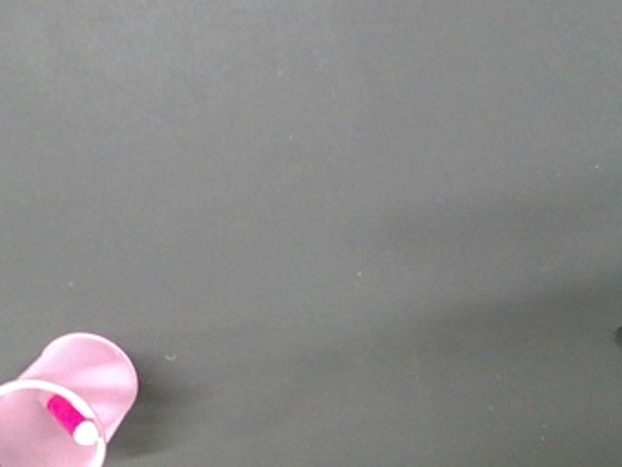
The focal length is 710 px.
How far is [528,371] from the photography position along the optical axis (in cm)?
54.9

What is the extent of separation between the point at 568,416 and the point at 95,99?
438mm

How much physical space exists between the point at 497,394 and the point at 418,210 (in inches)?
6.47

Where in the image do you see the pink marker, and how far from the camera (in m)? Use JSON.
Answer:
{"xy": [68, 415], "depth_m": 0.501}

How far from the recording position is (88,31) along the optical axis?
51.0cm

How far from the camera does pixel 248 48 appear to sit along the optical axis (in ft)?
1.661

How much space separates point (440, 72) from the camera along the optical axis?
0.503 m

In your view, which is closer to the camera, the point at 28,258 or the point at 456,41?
the point at 456,41

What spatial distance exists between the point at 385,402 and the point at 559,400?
139 mm

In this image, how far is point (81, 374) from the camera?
51.7 centimetres

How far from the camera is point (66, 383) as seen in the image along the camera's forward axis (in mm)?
490

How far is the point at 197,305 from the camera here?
1.809ft

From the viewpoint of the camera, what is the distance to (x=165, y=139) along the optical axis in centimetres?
52.4

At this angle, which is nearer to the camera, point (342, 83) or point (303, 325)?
point (342, 83)

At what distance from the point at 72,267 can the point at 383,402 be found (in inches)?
10.54

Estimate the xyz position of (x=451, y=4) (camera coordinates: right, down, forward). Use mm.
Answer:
(95, -154, 492)

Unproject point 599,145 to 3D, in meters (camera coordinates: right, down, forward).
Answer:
(0.206, -0.063, 0.507)
